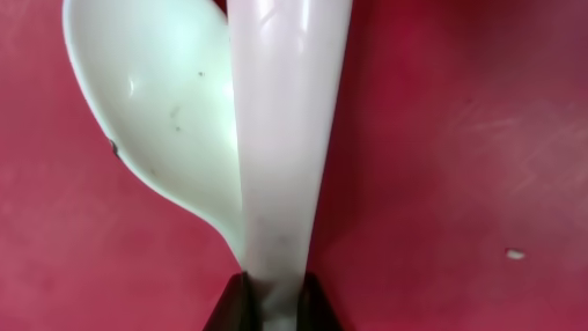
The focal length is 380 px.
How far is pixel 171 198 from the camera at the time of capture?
0.275ft

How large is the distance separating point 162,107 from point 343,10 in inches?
1.55

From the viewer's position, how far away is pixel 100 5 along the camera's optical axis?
0.214ft

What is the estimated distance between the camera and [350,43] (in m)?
0.082

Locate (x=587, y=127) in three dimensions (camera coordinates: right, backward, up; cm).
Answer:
(7.5, -9.9, 1.0)

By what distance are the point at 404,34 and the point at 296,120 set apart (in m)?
0.032

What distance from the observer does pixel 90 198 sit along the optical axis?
9.5 centimetres

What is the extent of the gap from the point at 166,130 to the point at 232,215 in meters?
0.024

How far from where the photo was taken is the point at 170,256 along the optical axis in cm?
10.7

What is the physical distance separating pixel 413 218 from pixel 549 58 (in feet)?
0.167

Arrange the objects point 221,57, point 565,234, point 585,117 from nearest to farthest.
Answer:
point 221,57
point 585,117
point 565,234

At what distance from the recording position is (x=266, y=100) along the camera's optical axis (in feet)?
0.230

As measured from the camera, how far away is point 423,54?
85mm

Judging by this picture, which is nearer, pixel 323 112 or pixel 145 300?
pixel 323 112

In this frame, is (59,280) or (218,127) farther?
(59,280)

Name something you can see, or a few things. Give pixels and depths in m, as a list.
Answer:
- spoon (156, 103): 0.074 m
- white fork (284, 103): 0.070 m

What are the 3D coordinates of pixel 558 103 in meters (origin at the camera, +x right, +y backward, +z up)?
(0.065, -0.094, 0.015)

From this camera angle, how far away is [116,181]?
9.3 centimetres
